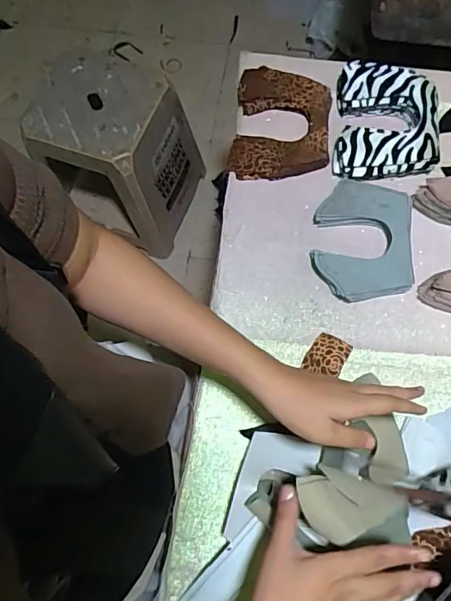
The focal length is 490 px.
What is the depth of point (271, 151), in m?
0.66
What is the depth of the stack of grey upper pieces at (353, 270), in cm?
61.2
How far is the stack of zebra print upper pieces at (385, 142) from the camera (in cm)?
66.0
